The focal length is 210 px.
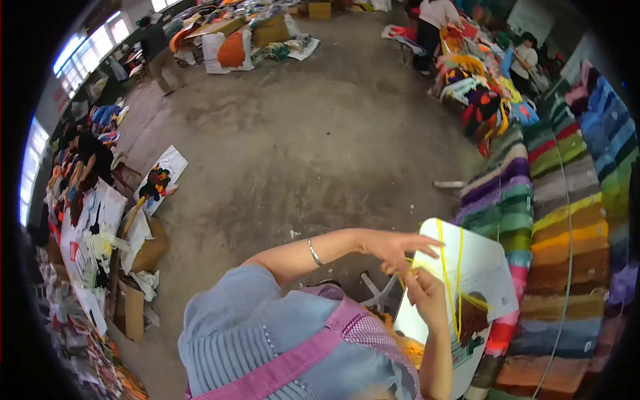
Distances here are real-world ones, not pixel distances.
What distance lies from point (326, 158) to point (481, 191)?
50.71 inches

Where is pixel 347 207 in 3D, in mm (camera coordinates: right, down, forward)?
(108, -10, 1646)

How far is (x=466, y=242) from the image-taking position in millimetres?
544

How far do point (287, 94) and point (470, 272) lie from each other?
93.13 inches

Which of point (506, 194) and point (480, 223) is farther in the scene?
point (480, 223)

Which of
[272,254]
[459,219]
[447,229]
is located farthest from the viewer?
[459,219]

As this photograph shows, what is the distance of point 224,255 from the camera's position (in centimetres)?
144.9

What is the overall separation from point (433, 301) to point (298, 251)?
26.6cm

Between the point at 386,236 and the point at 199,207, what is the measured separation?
176.9 centimetres

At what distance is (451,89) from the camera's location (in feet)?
4.51

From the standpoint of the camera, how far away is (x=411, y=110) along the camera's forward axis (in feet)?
7.14

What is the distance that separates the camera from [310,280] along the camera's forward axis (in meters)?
1.40

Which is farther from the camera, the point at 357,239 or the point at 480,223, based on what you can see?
the point at 480,223

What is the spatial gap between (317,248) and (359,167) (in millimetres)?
1504

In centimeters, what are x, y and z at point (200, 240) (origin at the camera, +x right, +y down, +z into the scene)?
(-113.1, 26.7, 144.7)

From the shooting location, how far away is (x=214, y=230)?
153.5 cm

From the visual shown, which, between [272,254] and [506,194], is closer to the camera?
[272,254]

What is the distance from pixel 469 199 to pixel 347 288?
99.6 cm

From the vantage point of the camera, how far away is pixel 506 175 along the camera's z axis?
0.73m

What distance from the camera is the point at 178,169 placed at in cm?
168.8

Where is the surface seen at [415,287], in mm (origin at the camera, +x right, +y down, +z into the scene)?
(149, 144, 333)

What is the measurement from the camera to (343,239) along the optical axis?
0.38 m

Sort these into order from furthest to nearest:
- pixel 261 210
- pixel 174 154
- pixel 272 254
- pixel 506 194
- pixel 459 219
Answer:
1. pixel 174 154
2. pixel 261 210
3. pixel 459 219
4. pixel 506 194
5. pixel 272 254
